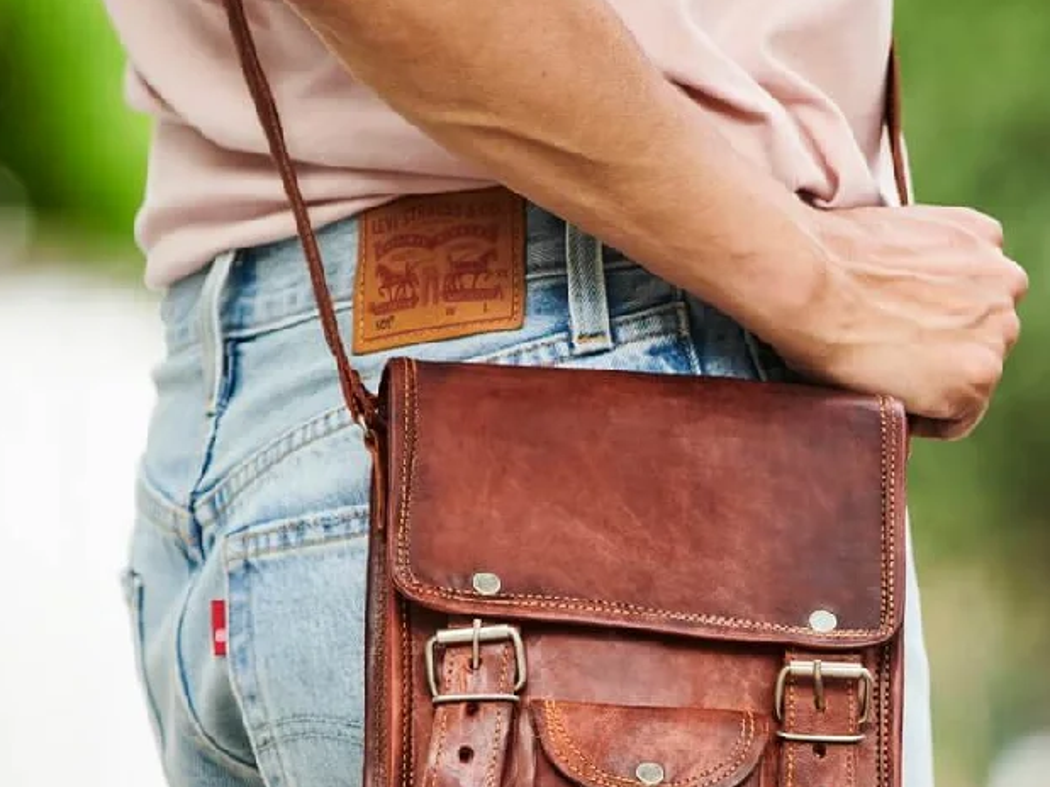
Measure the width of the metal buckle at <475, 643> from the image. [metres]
0.04 m
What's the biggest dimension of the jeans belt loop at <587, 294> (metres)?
0.05 m
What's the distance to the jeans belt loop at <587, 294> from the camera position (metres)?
1.32 m
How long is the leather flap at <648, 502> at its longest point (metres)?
0.21 m
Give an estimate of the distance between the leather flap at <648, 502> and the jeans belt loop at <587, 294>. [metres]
0.09 m
